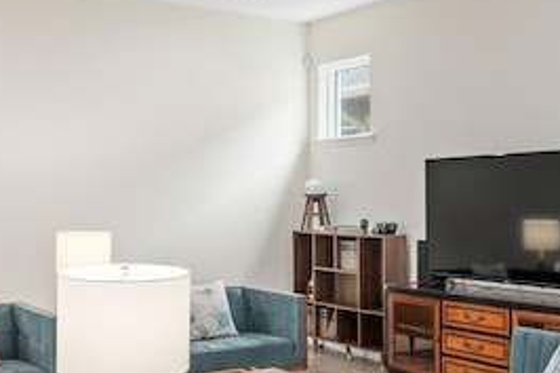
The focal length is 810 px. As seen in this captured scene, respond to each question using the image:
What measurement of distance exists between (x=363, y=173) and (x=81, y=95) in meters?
2.43

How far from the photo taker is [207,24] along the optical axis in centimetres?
699

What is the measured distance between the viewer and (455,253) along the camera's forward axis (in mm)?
5555

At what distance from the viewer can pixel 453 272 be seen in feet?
18.3

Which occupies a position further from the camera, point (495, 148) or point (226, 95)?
point (226, 95)

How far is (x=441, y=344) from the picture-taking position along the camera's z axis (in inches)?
211

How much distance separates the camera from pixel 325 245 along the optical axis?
6.88m

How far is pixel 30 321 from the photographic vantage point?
4760 mm

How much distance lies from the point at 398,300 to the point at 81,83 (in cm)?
294

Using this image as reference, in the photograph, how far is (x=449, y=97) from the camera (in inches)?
241

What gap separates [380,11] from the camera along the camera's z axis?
6.76 meters

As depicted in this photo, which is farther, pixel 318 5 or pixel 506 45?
pixel 318 5

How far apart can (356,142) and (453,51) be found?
1294 mm

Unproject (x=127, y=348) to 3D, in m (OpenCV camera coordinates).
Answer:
(-0.39, 0.42, 2.06)

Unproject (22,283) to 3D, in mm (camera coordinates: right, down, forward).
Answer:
(-1914, 720, 5958)

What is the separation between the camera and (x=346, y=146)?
7160 millimetres

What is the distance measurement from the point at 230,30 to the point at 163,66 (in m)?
0.76

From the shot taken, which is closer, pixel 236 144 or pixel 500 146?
pixel 500 146

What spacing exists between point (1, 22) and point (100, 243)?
2.46m

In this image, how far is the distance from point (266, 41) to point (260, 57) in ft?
0.56

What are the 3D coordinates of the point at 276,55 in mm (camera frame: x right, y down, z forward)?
(-30, -1184, 7406)
